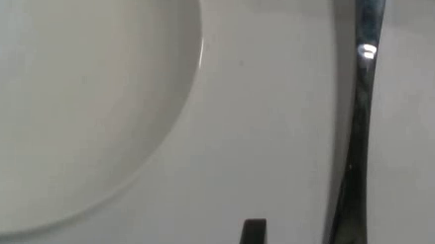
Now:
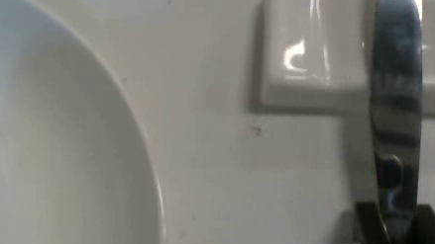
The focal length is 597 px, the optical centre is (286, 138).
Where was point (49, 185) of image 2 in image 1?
[118, 1]
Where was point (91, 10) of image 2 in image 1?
out of view
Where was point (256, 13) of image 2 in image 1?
out of view
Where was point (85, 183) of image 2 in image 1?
[144, 2]
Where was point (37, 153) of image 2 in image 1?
out of view
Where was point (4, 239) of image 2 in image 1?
[87, 34]
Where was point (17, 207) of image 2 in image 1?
[96, 14]
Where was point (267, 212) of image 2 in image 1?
[264, 39]
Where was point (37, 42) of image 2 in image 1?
out of view
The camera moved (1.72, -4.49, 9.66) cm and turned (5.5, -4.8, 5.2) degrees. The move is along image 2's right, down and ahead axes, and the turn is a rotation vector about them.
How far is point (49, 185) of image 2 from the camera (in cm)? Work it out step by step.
Same point in image 1: (118, 1)
Lens distortion: small
Corrected for the turn = (118, 1) rotated by (-5.5, 4.8, -5.2) degrees = (164, 75)
Parallax in x = 164 - 49 = 115 px
Pixels from centre = 164 - 286 = -122 px
Depth = (focal length * move right - pixels from centre * move ahead) / parallax = (597 * 1.72 - (-122) * 9.66) / 115 = (1026.84 - (-1178.52)) / 115 = 2205.36 / 115 = 19.2 cm
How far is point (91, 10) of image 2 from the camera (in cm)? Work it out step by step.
Same point in image 1: out of view, so can't triangulate
Depth: about 21.2 cm
